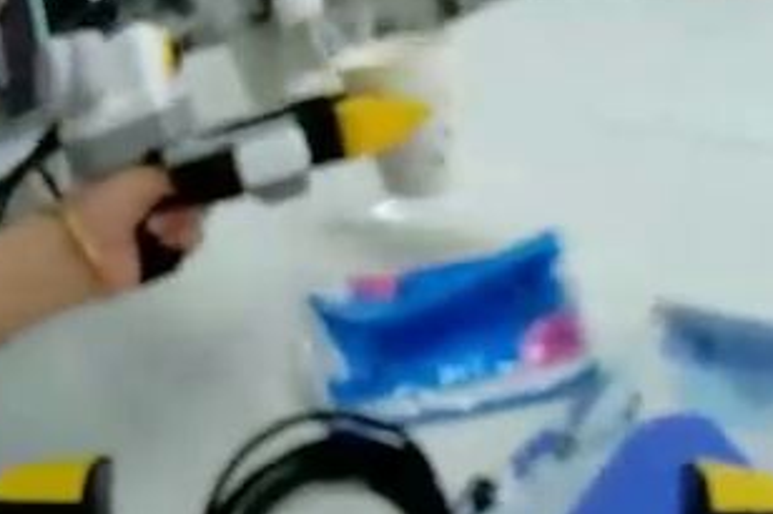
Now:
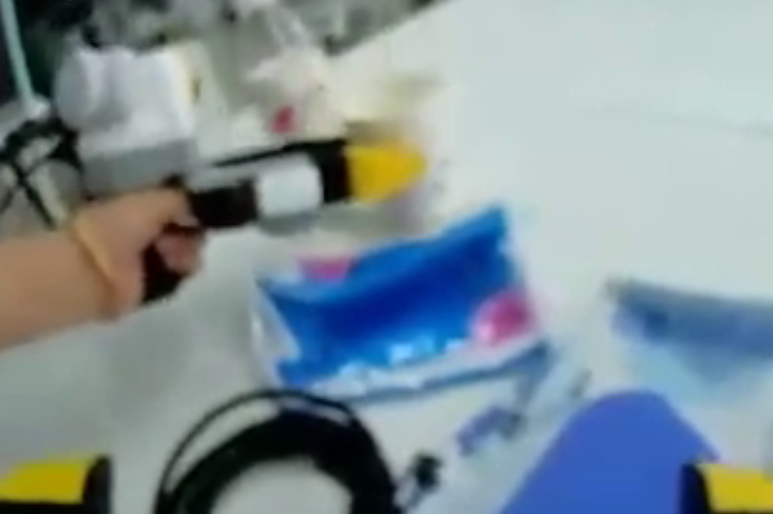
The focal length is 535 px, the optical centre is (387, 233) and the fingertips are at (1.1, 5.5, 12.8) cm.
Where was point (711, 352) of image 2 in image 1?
[758, 376]
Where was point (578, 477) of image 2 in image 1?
[631, 500]
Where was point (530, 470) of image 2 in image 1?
[583, 492]
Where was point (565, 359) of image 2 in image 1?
[616, 382]
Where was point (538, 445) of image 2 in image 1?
[590, 467]
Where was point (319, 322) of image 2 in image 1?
[370, 342]
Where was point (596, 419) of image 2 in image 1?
[646, 442]
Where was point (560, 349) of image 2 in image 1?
[610, 372]
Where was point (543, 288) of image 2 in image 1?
[593, 311]
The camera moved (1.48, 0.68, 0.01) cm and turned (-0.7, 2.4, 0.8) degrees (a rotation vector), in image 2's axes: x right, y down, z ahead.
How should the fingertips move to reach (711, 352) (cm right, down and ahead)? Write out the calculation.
Same point in image 1: (758, 376)
Lens distortion: too large to triangulate
Depth by eye ≈ 17.5 cm
Right of the camera ≈ 12.5 cm
Down from the camera ≈ 4.6 cm
From the fingertips = (right, down, depth) - fingertips = (12.5, 4.6, 17.5) - (1.1, 5.5, 12.8) = (11.4, -0.9, 4.7) cm
Would the fingertips close on that exact spot? no
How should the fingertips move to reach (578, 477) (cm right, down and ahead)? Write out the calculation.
Same point in image 1: (631, 500)
Lens distortion: too large to triangulate
Depth by eye ≈ 15.8 cm
Right of the camera ≈ 6.4 cm
Down from the camera ≈ 8.2 cm
From the fingertips = (right, down, depth) - fingertips = (6.4, 8.2, 15.8) - (1.1, 5.5, 12.8) = (5.3, 2.7, 3.0) cm
Would the fingertips close on that exact spot? no
